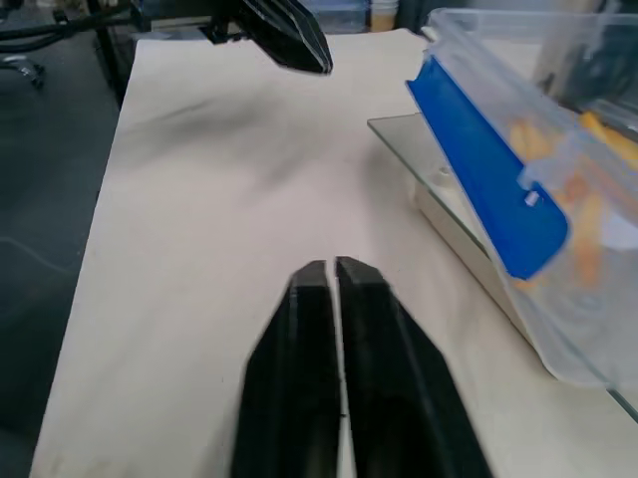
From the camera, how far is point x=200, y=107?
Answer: about 38.5 centimetres
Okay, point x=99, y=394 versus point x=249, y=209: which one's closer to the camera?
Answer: point x=99, y=394
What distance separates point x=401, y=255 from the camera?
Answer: about 22.7 centimetres
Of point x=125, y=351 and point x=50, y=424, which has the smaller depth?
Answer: point x=50, y=424
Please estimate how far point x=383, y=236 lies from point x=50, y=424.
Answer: about 18.5 centimetres
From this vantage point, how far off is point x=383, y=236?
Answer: about 23.9 centimetres
